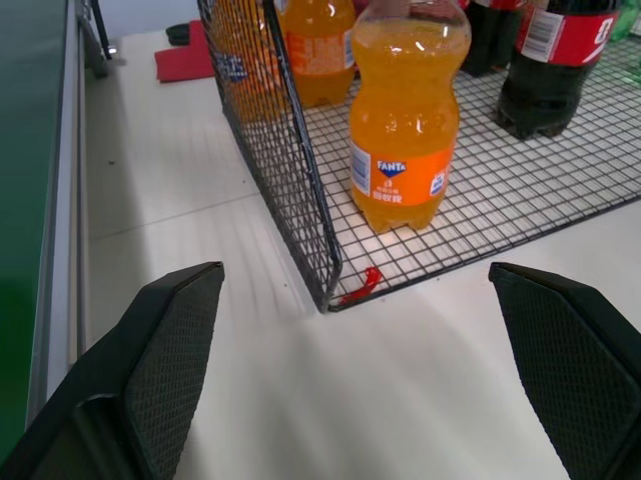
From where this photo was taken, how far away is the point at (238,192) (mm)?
297 mm

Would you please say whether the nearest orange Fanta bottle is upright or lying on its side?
Upright

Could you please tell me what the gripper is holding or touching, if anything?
The gripper is not holding anything.

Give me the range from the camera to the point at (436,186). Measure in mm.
233 mm

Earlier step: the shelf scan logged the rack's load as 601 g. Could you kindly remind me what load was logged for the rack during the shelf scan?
601 g

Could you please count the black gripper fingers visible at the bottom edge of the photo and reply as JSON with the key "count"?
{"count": 2}

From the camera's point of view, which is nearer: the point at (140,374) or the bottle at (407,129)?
the point at (140,374)

